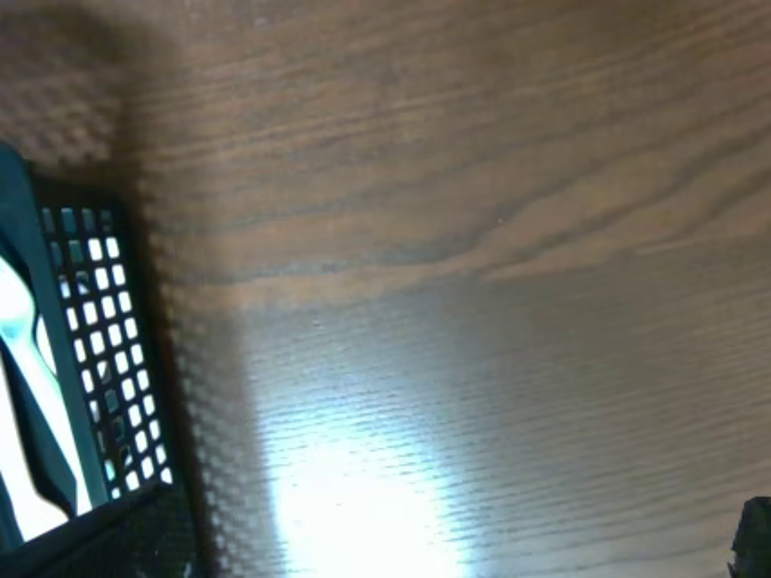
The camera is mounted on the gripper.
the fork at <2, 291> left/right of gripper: left
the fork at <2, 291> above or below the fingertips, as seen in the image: above
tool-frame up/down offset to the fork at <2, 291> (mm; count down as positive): 29
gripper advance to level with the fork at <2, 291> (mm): 181
